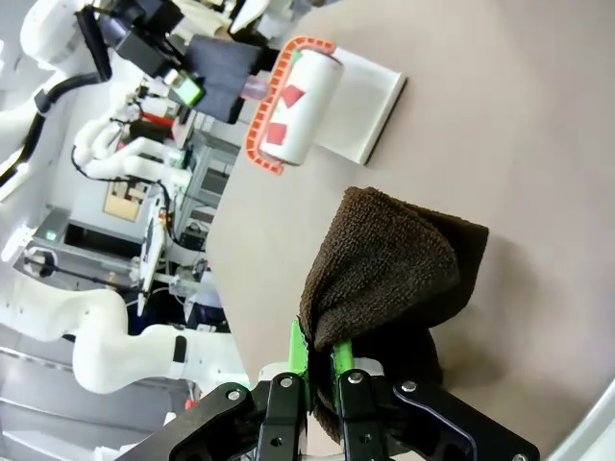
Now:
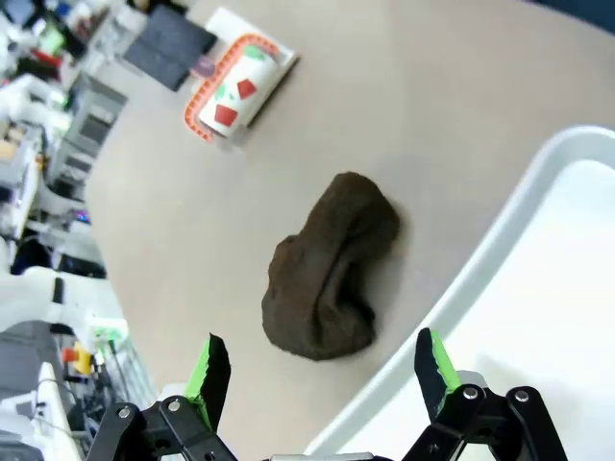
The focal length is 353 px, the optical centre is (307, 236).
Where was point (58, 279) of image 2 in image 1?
[179, 338]
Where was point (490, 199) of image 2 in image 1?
out of view
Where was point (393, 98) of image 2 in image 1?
[522, 111]
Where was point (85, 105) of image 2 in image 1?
[202, 160]
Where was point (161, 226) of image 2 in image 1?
[282, 284]
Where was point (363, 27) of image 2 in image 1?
[467, 33]
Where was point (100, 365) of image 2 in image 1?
hidden
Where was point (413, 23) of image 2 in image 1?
[520, 18]
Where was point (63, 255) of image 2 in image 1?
[195, 304]
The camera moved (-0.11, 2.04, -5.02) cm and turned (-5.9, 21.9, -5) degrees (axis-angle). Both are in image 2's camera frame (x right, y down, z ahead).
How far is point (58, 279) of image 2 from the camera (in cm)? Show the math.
In image 1: (179, 338)
Lens distortion: too large to triangulate
Depth by eye ≈ 57.0 cm
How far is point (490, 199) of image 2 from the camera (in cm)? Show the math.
In image 1: out of view, so can't triangulate
Depth by eye ≈ 23.2 cm
